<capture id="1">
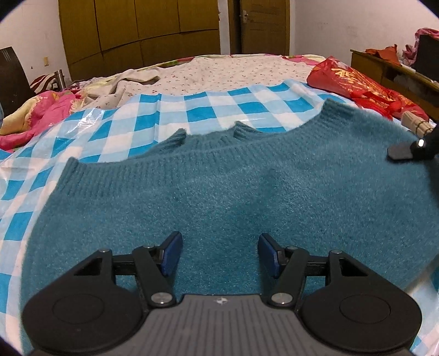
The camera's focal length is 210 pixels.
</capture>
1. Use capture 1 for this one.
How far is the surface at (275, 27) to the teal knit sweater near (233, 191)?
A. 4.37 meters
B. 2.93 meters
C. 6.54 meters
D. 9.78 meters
B.
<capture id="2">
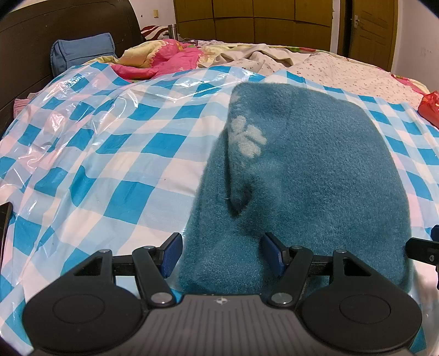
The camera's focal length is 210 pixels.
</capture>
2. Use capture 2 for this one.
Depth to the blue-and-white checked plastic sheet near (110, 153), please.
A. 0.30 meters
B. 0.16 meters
A.
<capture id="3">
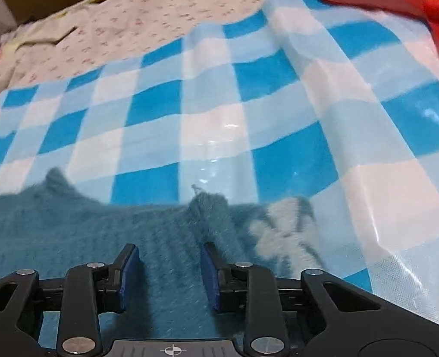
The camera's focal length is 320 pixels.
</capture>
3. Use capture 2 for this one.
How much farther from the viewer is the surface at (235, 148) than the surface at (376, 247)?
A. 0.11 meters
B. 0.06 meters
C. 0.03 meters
B.
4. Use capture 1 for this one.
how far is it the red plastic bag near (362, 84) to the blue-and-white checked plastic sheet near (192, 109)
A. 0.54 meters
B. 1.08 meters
A.
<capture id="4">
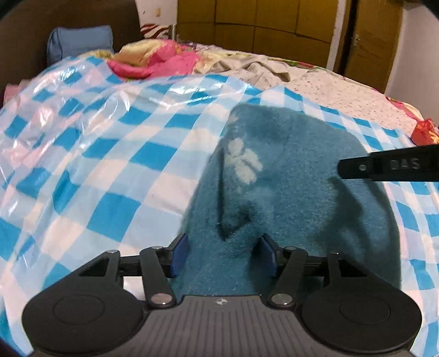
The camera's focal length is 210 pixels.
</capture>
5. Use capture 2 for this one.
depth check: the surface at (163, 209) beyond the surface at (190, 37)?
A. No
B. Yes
A.
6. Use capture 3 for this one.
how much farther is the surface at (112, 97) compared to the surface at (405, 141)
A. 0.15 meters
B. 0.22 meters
A.
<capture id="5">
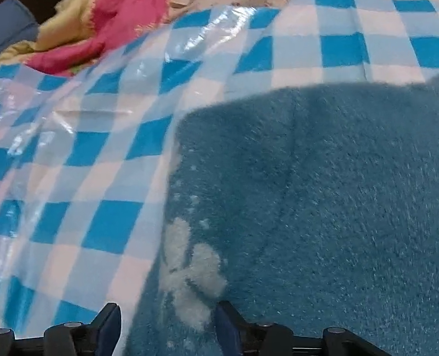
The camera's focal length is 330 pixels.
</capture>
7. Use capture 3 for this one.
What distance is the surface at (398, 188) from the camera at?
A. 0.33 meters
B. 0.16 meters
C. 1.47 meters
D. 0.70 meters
B.
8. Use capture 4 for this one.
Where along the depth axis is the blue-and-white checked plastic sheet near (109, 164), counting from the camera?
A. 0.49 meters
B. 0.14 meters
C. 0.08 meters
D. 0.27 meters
D.
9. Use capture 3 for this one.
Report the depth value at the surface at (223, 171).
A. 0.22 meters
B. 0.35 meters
A.
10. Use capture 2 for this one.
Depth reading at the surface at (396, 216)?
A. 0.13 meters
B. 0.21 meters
A.
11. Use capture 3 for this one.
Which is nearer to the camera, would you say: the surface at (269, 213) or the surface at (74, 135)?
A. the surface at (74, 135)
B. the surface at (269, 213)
B.
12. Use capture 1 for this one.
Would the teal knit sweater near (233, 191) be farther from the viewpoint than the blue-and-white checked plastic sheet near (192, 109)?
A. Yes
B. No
B.
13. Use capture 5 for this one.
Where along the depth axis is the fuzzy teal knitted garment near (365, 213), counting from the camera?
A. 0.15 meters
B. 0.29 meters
A.
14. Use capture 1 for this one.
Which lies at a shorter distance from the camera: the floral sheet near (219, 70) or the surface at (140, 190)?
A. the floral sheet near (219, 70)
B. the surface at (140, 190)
B.
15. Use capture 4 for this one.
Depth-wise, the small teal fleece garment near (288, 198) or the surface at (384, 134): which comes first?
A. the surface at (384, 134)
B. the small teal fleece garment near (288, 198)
B.
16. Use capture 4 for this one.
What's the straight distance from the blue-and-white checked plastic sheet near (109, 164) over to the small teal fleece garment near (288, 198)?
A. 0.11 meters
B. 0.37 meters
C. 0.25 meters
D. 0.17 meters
C.
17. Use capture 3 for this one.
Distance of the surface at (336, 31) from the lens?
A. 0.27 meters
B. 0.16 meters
A.
